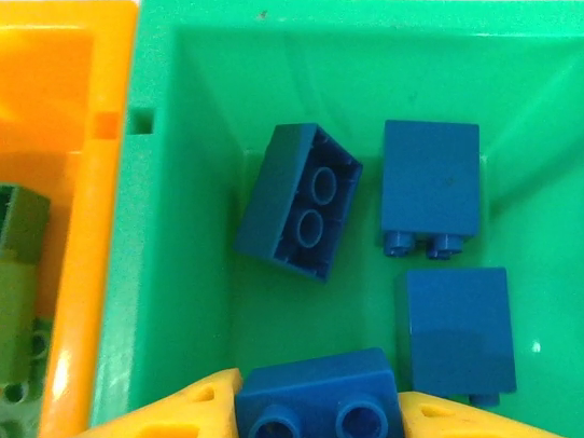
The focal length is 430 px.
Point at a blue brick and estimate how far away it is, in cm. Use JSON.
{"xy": [431, 158], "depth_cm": 14.0}
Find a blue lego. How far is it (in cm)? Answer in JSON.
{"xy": [295, 216], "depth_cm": 14.3}
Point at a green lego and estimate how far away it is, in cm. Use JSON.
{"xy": [10, 432], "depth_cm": 14.0}
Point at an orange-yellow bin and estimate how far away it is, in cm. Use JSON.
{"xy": [53, 55], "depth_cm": 11.5}
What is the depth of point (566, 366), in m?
0.109
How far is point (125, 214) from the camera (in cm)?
9.3
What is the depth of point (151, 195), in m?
0.094
